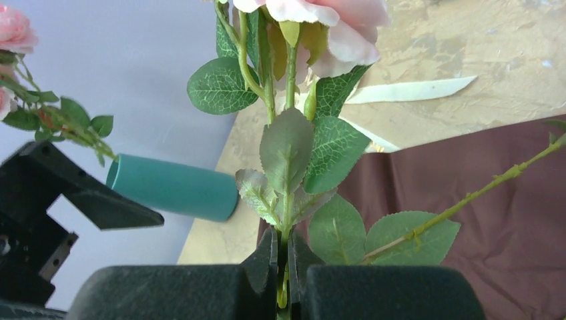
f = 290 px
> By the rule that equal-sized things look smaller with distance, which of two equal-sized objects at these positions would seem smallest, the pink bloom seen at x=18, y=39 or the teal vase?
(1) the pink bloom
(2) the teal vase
(2)
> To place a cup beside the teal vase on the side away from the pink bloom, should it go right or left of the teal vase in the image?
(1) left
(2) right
(2)
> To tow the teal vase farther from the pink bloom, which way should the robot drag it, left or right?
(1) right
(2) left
(1)
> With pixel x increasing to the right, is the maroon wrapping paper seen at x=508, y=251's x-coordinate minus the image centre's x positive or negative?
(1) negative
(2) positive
(2)
